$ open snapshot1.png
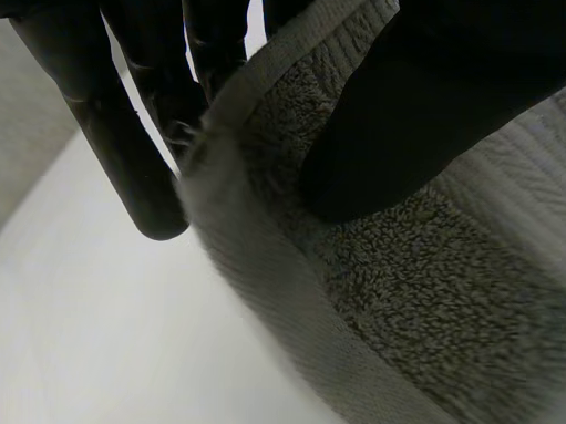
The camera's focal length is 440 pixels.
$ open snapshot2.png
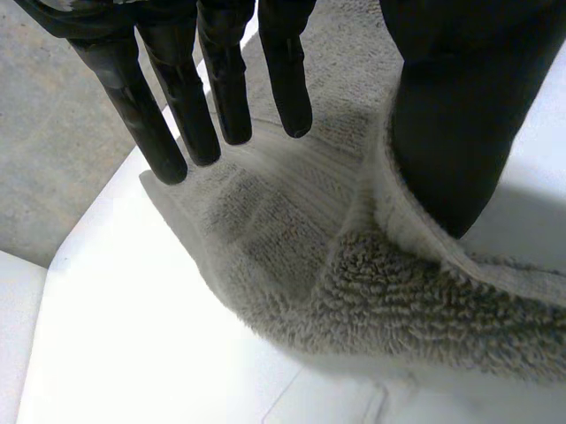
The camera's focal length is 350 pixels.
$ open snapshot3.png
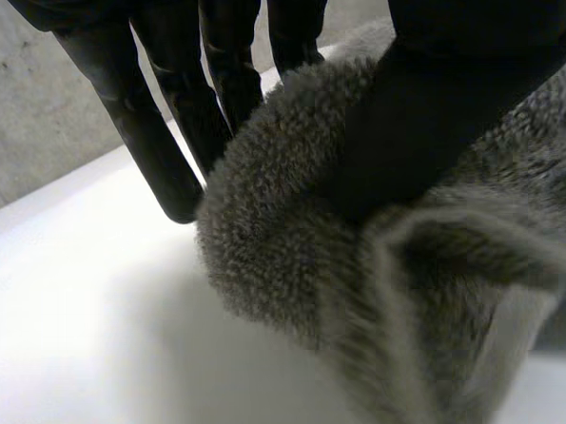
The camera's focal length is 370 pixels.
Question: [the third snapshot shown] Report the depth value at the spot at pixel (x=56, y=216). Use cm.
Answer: About 41.3 cm.

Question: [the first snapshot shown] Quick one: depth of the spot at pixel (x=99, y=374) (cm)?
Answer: Approximately 35.0 cm.

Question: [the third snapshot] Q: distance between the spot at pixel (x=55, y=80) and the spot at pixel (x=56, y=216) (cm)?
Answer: Around 22.1 cm.

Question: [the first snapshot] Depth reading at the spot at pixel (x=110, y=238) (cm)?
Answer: Roughly 45.3 cm from the viewpoint.

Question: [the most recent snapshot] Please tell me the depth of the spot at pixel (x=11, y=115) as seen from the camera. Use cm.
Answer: That's 48.4 cm.

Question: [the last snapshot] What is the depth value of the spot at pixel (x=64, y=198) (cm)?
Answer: I'd estimate 45.4 cm.

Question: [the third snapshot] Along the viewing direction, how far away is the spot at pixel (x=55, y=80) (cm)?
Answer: It's about 51.4 cm away.

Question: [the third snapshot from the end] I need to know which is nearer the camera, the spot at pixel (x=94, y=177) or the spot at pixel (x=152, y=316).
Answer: Closer: the spot at pixel (x=152, y=316)

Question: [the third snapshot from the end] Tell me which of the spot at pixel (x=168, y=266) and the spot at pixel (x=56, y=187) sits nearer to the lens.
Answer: Going with the spot at pixel (x=168, y=266).

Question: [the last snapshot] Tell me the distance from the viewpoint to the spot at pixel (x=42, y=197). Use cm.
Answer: I'd say 47.8 cm.

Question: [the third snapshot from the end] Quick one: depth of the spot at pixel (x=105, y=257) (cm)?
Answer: I'd say 43.7 cm.

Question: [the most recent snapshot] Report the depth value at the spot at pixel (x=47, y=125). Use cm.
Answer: About 51.4 cm.

